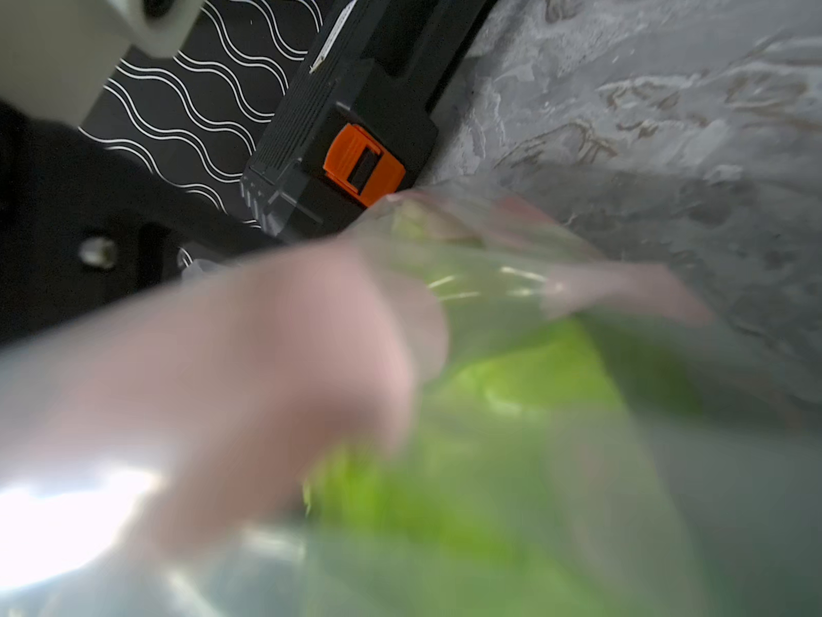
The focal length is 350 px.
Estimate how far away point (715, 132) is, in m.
0.117
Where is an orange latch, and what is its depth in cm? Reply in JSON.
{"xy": [363, 168], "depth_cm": 22.0}
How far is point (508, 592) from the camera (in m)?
0.063
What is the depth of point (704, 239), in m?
0.107
